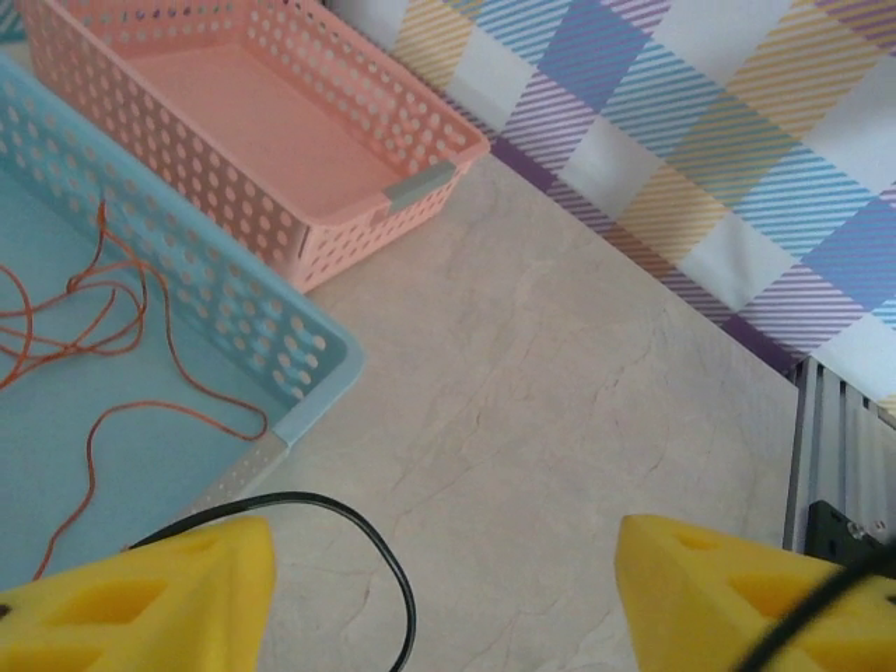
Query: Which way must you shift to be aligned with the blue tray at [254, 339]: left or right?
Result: left
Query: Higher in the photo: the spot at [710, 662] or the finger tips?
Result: the finger tips
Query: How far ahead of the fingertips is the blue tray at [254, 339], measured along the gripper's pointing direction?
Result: 205 millimeters
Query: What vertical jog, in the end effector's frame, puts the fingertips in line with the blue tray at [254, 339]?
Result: down: 62 millimeters
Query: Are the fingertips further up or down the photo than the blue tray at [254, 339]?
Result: down
